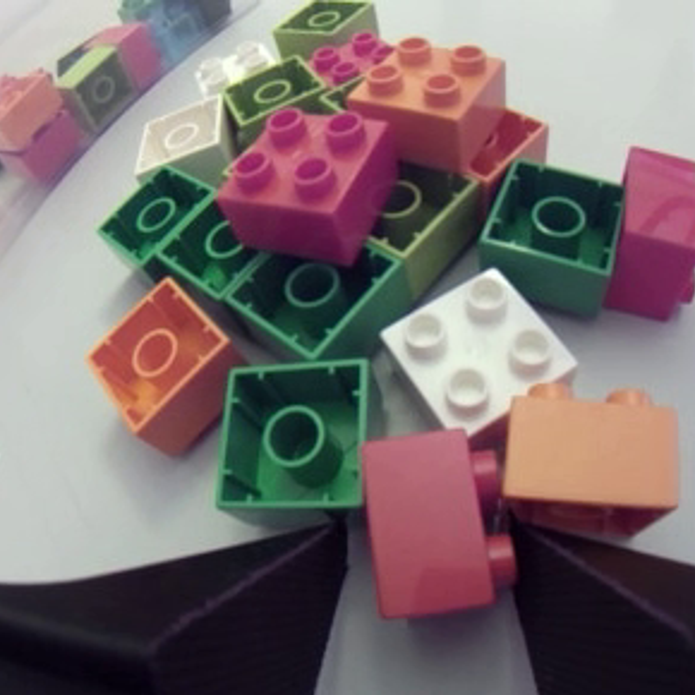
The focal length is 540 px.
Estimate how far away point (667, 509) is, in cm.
8.7
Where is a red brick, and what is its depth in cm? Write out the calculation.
Position in the image: (418, 490)
Edges: (426, 435), (450, 609)
Span in pixels = √((450 - 426)² + (609 - 435)²) = 176 px
Real span ≈ 3.2 cm
Distance = focal length × real span / span in pixels = 540 × 3.2 / 176 = 9.8 cm
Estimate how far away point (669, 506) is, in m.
0.086
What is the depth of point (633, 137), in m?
0.166
